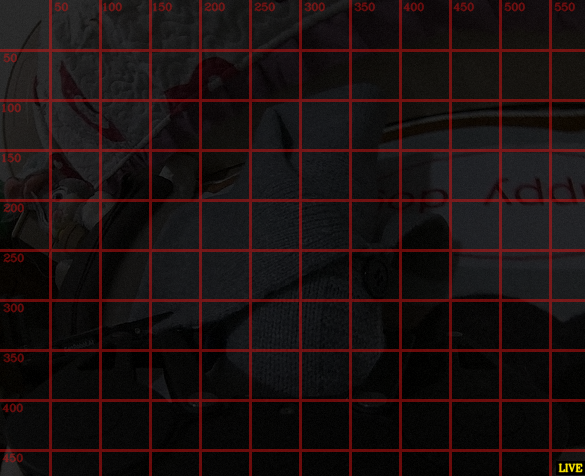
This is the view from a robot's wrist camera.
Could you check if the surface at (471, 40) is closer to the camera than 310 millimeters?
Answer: Yes.
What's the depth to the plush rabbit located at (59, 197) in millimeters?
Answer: Relative to the camera, the plush rabbit located at (59, 197) sits at a depth of 639 millimeters.
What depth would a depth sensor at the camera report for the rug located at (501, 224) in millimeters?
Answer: The estimated depth of the rug located at (501, 224) from the camera is 156 millimeters.
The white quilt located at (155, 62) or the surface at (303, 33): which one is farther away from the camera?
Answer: Of the white quilt located at (155, 62) and the surface at (303, 33), the camera is farther from the white quilt located at (155, 62).
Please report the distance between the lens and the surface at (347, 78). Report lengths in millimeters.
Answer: The surface at (347, 78) has a depth from the camera of 252 millimeters.
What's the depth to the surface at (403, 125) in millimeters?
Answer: The surface at (403, 125) is at a depth of 266 millimeters.
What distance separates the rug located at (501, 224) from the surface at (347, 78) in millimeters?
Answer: The 3D distance between the rug located at (501, 224) and the surface at (347, 78) comes to 197 millimeters.
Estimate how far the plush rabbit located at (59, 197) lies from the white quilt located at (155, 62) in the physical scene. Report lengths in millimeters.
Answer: The white quilt located at (155, 62) and the plush rabbit located at (59, 197) are 645 millimeters apart.
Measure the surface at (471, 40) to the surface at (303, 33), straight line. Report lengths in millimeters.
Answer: Going straight from the surface at (471, 40) to the surface at (303, 33) covers 150 millimeters.
